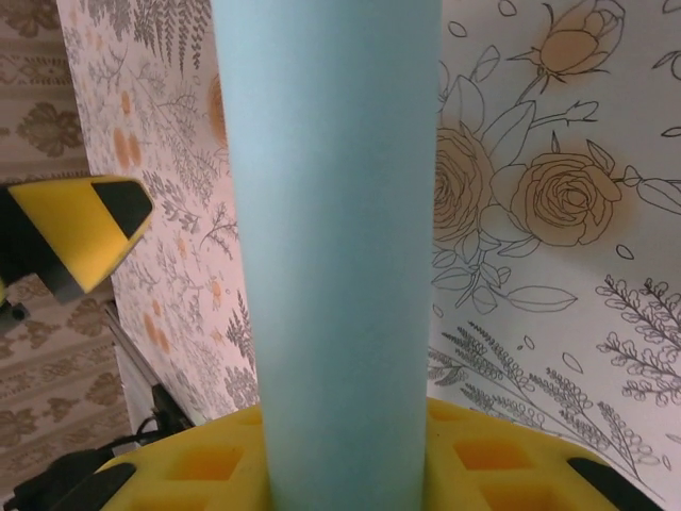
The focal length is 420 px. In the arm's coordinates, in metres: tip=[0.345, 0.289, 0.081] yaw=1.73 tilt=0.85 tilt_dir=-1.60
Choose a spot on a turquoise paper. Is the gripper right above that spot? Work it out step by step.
Turquoise paper: pixel (330, 82)
Where the gripper would land: (500, 320)
Offset right in the image: about 0.027 m (measured parallel to the ground, though from here the point appears left of the landing spot)
Offset up in the image: about 0.066 m
Image right, in the arm's axes = (cos(yaw), sin(yaw)) = (cos(1.73), sin(1.73)) = (-0.159, 0.987)
Image up, in the arm's axes = (-sin(yaw), cos(yaw)) = (-0.987, -0.159)
Move = offset right * image right + offset up * image up = 0.027 * (-0.159, 0.987) + 0.066 * (-0.987, -0.159) = (-0.069, 0.016) m
Goal = tip + move = (0.345, 0.289) + (-0.069, 0.016) = (0.276, 0.305) m
Distance to move = sqrt((-0.069)^2 + 0.016^2) = 0.071 m
Lined up (within 0.02 m)? 0.071 >= 0.02, so no
